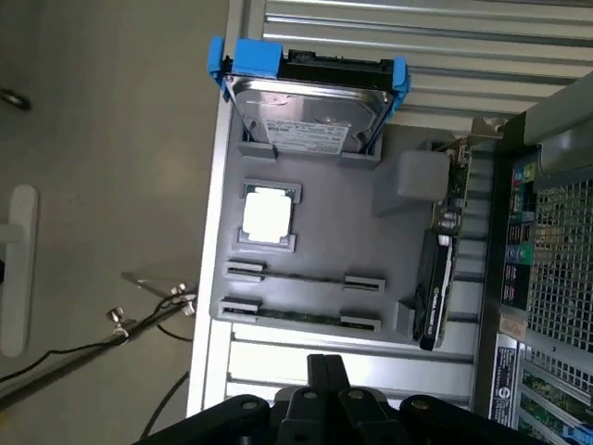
### Can you tell how far point (471, 281) is from the camera, in cm? Digits only.
35.0

### In this picture, how far from the camera is point (31, 260), in cm? Digits only.
124.5

### What's the distance from my viewpoint to point (331, 133), in cm? Digits only.
27.0

